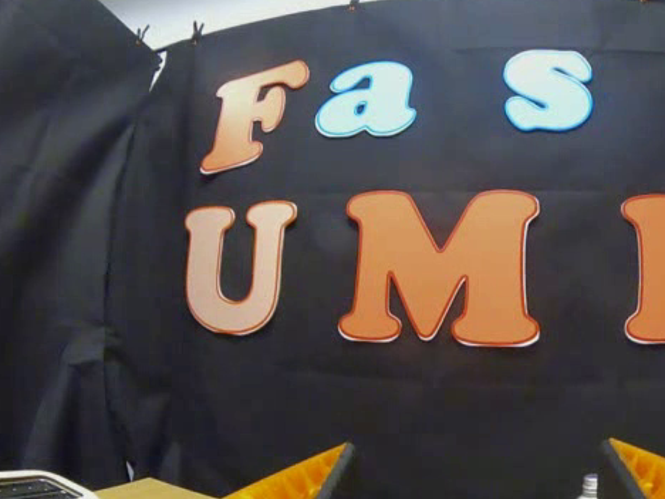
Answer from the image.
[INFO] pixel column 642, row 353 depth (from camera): 64.0cm
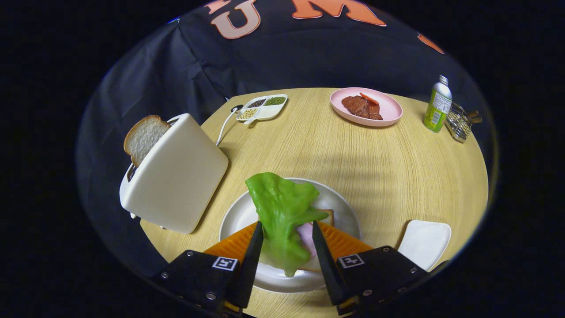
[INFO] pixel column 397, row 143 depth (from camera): 24.0cm
